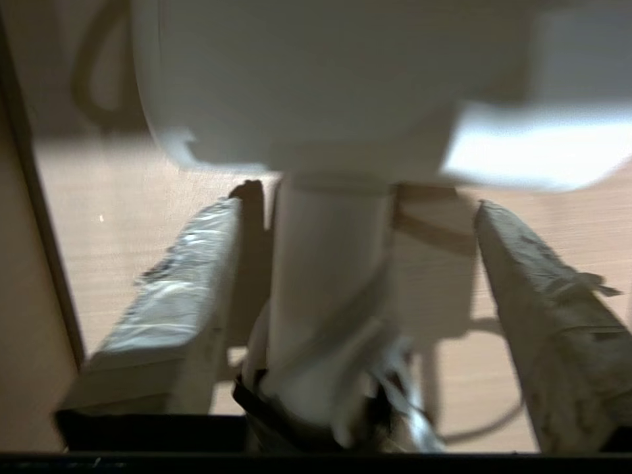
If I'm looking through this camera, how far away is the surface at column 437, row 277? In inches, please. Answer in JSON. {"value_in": 16.7}
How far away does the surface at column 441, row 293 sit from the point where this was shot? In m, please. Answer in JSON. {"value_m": 0.432}
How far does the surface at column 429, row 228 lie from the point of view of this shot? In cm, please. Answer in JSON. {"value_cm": 41.1}
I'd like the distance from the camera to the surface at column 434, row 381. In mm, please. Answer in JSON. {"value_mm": 458}
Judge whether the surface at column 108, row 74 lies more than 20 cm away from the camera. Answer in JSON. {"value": true}
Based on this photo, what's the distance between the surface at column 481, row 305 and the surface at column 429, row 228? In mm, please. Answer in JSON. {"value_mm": 102}
